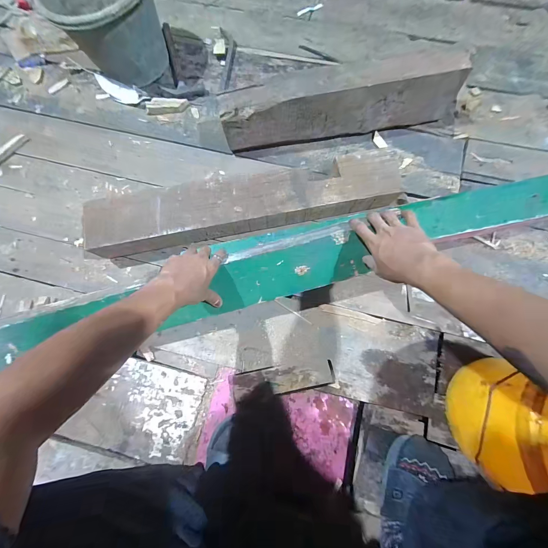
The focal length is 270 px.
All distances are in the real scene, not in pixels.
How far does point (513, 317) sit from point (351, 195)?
1.322ft

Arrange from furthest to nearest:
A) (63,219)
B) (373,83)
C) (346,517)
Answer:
(63,219), (373,83), (346,517)

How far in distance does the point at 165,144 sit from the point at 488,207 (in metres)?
0.822

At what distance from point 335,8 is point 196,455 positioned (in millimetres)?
1324

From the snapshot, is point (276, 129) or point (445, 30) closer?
point (276, 129)

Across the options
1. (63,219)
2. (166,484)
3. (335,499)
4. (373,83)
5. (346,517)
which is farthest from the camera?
(63,219)

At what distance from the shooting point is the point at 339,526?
0.443m

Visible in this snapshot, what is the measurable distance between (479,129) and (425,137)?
5.48 inches

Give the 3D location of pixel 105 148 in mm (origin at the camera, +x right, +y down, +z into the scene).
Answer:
(-459, -343, 737)

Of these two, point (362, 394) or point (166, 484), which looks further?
point (362, 394)

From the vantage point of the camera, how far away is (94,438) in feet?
1.784

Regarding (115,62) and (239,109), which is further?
(115,62)

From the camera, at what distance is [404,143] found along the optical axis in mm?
726

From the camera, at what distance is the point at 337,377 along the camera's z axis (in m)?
0.574

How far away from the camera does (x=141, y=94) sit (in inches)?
30.68

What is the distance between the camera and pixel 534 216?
597 mm

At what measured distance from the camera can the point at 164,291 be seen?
0.348 m

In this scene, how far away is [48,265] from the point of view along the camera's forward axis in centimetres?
66.3

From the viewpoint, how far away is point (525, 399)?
354 millimetres

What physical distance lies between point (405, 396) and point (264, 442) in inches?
12.01

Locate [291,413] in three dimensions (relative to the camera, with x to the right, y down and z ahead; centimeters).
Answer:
(3.6, 28.5, 55.6)

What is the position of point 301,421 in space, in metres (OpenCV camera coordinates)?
(0.057, 0.300, 0.552)

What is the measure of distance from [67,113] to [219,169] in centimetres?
48.4
